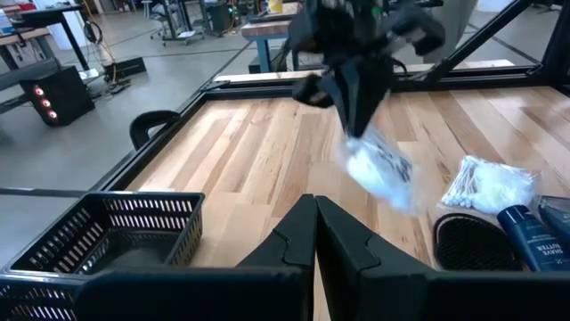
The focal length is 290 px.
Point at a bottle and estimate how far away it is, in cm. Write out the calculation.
Position in the image: (545, 257)
Edges: (519, 252), (547, 231)
Apparent span = √((547 − 519)² + (252 − 231)²) = 35 px
True span ≈ 3.2 cm
Depth = focal length × true span / apparent span = 290 × 3.2 / 35 = 26.5 cm
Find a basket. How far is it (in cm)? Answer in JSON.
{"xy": [123, 230], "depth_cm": 35.7}
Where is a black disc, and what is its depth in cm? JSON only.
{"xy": [474, 248], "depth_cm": 28.0}
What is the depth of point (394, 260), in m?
0.060
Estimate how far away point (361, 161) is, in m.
0.267
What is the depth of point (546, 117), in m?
0.470
